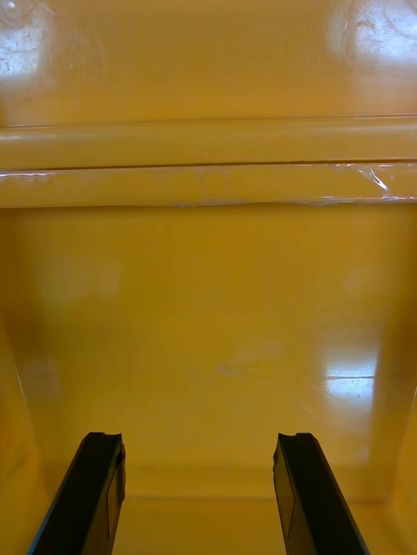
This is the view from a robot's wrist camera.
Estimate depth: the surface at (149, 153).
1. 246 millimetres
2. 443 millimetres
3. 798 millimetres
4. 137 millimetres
4
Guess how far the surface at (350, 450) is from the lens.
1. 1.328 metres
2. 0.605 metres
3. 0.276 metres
3
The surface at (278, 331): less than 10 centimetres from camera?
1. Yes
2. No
2
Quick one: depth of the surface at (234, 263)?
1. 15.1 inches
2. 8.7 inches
2
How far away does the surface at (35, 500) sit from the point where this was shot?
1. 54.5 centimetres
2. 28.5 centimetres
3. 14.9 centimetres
2
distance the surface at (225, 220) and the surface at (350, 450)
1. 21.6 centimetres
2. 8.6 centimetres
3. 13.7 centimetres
1
